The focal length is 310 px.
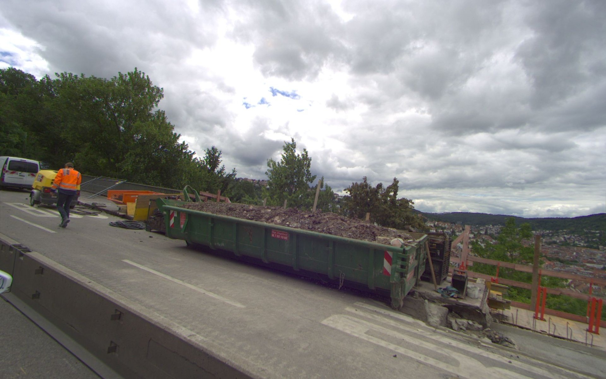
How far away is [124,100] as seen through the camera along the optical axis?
23.1m

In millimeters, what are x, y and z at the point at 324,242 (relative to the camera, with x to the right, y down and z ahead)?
(369, 770, 5577)

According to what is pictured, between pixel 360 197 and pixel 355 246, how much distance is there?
45.2 ft

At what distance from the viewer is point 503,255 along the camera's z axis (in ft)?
62.3

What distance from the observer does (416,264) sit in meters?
5.41

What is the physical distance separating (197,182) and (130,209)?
15678mm

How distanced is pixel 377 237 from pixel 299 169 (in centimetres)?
1364

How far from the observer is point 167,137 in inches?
832

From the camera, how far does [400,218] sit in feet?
52.0

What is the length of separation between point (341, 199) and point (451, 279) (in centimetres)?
1087

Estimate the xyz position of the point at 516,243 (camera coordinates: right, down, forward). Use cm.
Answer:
(1275, 262, 1874)

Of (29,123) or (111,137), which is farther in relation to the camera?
(29,123)

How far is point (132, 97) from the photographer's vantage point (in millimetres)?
22180

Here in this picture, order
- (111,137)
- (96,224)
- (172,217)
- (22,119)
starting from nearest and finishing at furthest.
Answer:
1. (172,217)
2. (96,224)
3. (111,137)
4. (22,119)

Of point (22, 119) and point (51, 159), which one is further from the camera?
point (51, 159)

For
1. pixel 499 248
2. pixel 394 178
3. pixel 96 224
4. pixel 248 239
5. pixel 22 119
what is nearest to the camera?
pixel 248 239

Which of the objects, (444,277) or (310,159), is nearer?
(444,277)

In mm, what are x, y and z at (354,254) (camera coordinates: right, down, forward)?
(863, 921, 5326)

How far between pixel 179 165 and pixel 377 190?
1610 centimetres

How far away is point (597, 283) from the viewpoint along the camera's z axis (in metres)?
7.99

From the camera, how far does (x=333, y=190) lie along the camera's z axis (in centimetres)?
2009

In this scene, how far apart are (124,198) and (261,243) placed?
29.5 feet

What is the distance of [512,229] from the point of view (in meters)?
19.8
